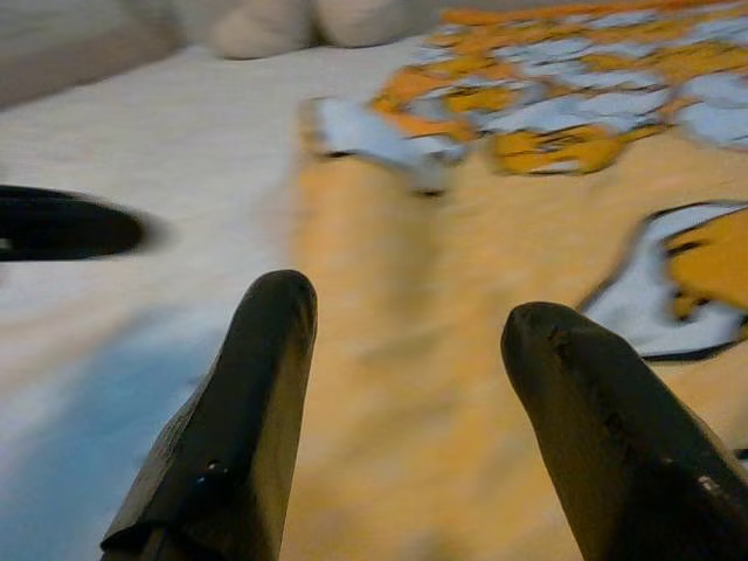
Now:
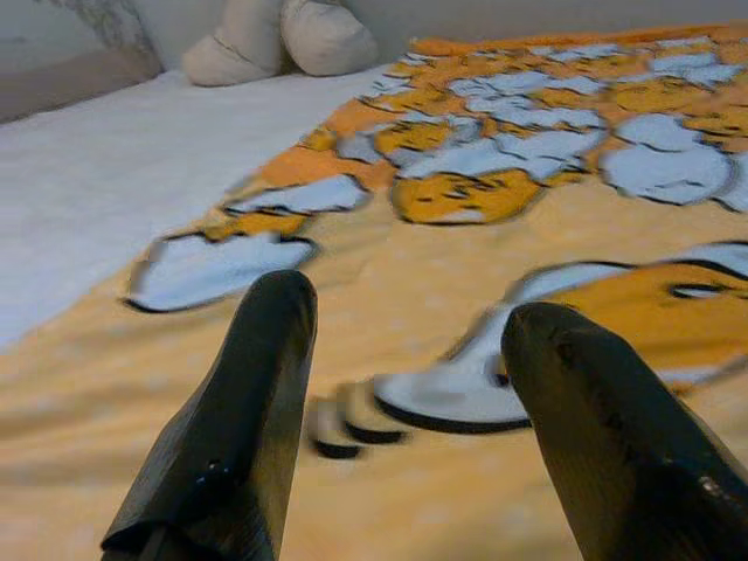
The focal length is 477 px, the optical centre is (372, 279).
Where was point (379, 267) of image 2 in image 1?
[501, 209]
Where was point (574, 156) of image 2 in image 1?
[649, 111]
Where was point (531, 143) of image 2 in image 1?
[601, 101]
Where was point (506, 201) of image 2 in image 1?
[596, 152]
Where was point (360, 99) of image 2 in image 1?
[411, 67]
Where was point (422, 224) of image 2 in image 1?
[522, 174]
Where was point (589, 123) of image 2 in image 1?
[653, 82]
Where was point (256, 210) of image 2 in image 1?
hidden
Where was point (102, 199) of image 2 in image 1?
[178, 163]
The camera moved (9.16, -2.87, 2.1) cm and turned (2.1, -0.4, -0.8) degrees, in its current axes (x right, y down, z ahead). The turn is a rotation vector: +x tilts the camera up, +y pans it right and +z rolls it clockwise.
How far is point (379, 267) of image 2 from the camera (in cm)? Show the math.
Match in image 1: (501, 209)
Lens distortion: small
Corrected for the turn = (501, 209) rotated by (-2.1, 0.4, 0.8) degrees = (505, 228)
Shift in x = 505 - 379 = 126 px
Pixels from centre = 505 - 372 = 133 px
Depth = (focal length * move right - pixels from centre * move ahead) / shift = (477 * 9.16 - 133 * 2.1) / 126 = (4369.32 - 279.3) / 126 = 4090.02 / 126 = 32.5 cm
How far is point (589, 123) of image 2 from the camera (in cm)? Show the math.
Match in image 1: (653, 82)
Lens distortion: small
Corrected for the turn = (653, 82) rotated by (-2.1, 0.4, 0.8) degrees = (656, 105)
Shift in x = 656 - 589 = 67 px
Pixels from centre = 656 - 372 = 284 px
Depth = (focal length * move right - pixels from centre * move ahead) / shift = (477 * 9.16 - 284 * 2.1) / 67 = (4369.32 - 596.4) / 67 = 3772.92 / 67 = 56.3 cm
